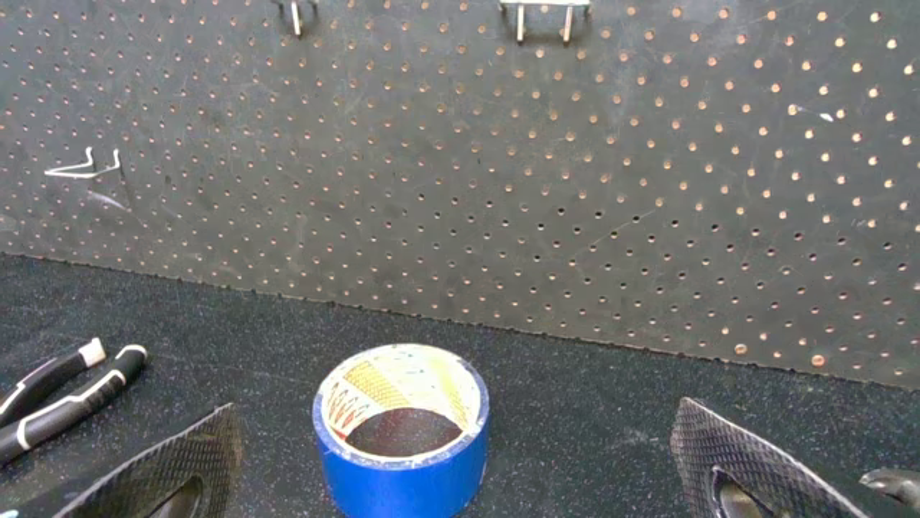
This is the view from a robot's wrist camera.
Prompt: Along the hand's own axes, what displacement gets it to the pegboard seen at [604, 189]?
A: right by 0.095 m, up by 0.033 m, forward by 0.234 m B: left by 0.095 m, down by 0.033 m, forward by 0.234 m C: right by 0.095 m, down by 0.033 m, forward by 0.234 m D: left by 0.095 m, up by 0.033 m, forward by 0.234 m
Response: C

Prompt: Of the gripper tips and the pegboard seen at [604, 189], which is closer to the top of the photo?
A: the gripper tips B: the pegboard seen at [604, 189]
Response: B

